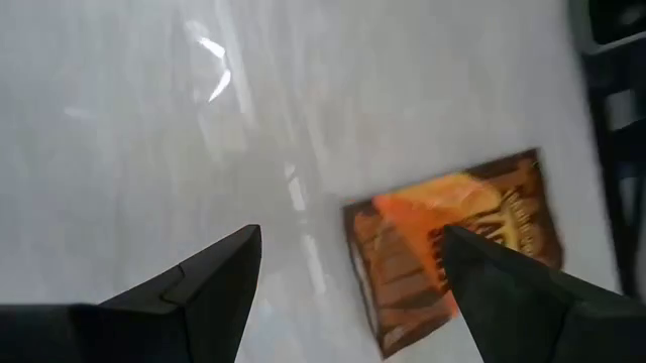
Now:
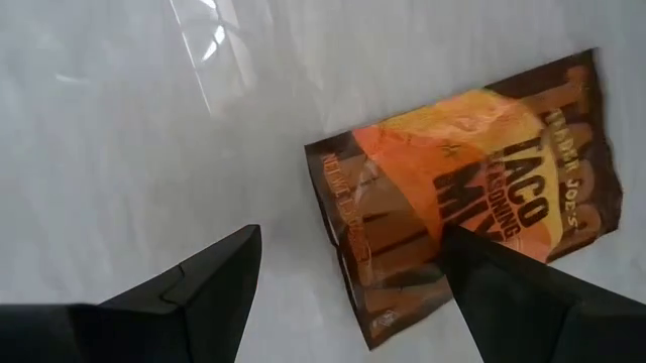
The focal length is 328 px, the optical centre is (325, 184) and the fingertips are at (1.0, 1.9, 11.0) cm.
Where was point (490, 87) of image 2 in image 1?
[467, 170]
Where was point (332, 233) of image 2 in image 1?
[357, 270]
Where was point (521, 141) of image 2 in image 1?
[487, 209]
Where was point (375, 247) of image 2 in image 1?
[389, 277]
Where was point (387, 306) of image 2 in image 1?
[396, 322]
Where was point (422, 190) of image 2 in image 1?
[421, 239]
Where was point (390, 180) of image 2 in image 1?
[399, 232]
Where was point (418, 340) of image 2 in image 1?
[422, 352]
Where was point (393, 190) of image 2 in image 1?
[401, 238]
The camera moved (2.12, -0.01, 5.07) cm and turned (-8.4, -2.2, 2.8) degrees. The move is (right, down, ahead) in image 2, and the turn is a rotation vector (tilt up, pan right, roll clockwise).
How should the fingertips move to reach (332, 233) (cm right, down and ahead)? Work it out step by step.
In image 1: (357, 270)
Lens distortion: small
Without the rotation = (357, 270) rotated by (8.4, 2.2, -2.8) degrees = (372, 219)
Parallax in x = 372 - 332 = 40 px
Pixels from centre = 372 - 325 = 47 px
Depth = (focal length · move right - pixels from centre · move ahead) / parallax = (328 · 2.12 - 47 · 5.07) / 40 = (695.36 - 238.29) / 40 = 457.07 / 40 = 11.4 cm
Right of the camera = (x - centre x) · depth / focal length = (332 - 325) · 11.4 / 328 = 0.2 cm
Down from the camera = (y - centre y) · depth / focal length = (233 - 184) · 11.4 / 328 = 1.7 cm
From the fingertips = (right, down, depth) - fingertips = (0.2, 1.7, 11.4) - (1.0, 1.9, 11.0) = (-0.8, -0.2, 0.4) cm
Between the fingers? yes
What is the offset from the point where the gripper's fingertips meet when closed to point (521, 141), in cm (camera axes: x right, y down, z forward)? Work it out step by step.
In image 1: (487, 209)
Lens distortion: small
Without the rotation = (487, 209) rotated by (8.4, 2.2, -2.8) degrees = (503, 152)
Parallax in x = 503 - 521 = -18 px
Pixels from centre = 503 - 325 = 178 px
Depth = (focal length · move right - pixels from centre · move ahead) / parallax = (328 · 2.12 - 178 · 5.07) / (-18) = (695.36 - 902.46) / (-18) = -207.1 / (-18) = 11.5 cm
Right of the camera = (x - centre x) · depth / focal length = (521 - 325) · 11.5 / 328 = 6.9 cm
Down from the camera = (y - centre y) · depth / focal length = (141 - 184) · 11.5 / 328 = -1.5 cm
From the fingertips = (right, down, depth) - fingertips = (6.9, -1.5, 11.5) - (1.0, 1.9, 11.0) = (5.9, -3.4, 0.5) cm
Between the fingers? no
